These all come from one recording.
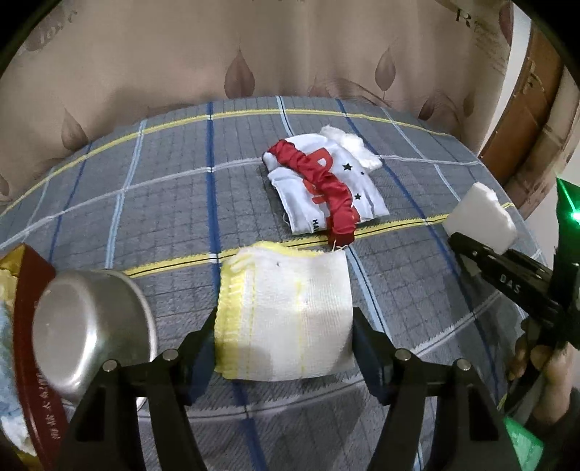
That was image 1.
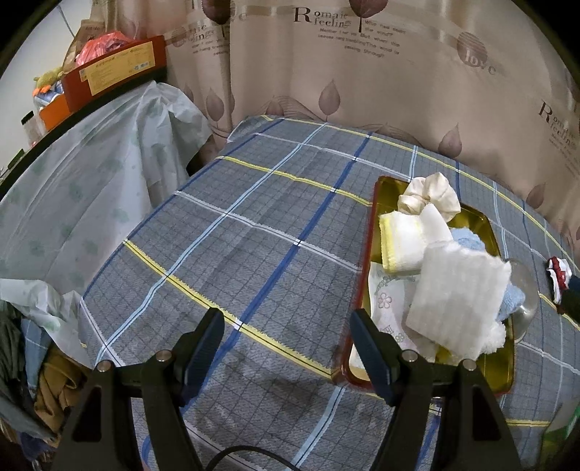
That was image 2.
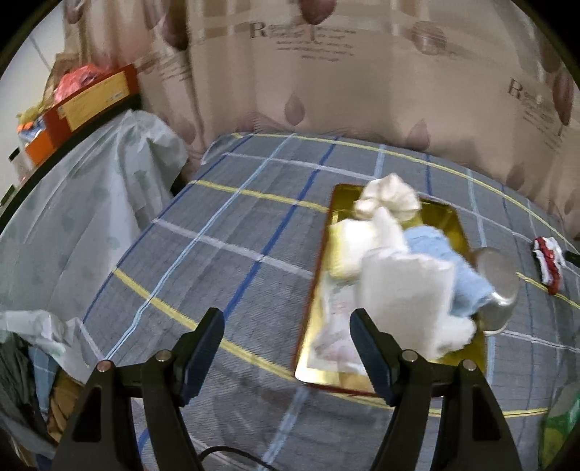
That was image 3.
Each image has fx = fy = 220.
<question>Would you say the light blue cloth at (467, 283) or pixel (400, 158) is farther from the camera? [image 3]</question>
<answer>pixel (400, 158)</answer>
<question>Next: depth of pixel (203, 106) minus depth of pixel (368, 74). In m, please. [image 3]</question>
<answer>approx. 0.110 meters</answer>
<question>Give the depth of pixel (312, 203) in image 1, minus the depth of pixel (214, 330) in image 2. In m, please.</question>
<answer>0.080 meters</answer>
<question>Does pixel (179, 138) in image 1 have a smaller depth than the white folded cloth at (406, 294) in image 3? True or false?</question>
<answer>false</answer>
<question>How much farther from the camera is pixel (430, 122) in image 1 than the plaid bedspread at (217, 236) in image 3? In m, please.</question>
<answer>0.091 meters</answer>
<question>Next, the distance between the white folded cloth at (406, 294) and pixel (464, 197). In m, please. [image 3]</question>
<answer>approx. 0.343 meters</answer>
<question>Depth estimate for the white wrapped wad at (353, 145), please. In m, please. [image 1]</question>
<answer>approx. 0.204 meters</answer>
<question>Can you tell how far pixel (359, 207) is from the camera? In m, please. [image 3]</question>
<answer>approx. 0.244 meters</answer>
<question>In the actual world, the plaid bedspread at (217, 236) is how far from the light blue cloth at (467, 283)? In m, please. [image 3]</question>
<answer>approx. 0.300 meters</answer>
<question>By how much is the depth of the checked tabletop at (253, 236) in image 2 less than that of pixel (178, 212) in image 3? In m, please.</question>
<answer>0.084 meters</answer>
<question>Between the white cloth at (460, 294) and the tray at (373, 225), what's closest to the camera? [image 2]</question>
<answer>the white cloth</answer>
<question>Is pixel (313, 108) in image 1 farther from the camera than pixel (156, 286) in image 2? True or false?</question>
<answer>true</answer>
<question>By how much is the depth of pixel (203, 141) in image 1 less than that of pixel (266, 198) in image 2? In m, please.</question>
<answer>0.059 meters</answer>
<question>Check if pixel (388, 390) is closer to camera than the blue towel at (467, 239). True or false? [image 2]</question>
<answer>true</answer>
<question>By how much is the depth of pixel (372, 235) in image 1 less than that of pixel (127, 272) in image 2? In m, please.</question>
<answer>0.039 meters</answer>
